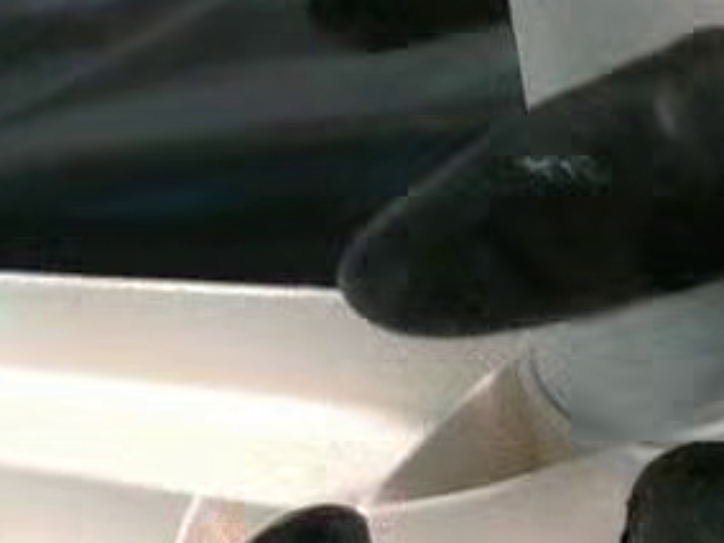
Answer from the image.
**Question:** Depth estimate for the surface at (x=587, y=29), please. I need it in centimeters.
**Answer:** 11.6

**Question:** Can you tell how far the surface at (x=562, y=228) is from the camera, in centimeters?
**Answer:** 11.2

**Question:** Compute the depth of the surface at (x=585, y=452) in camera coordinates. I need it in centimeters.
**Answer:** 15.7

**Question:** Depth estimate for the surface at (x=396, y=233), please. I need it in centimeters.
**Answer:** 12.0

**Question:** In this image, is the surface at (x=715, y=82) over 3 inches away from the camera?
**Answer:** yes

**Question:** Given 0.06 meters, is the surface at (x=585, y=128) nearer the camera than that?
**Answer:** no

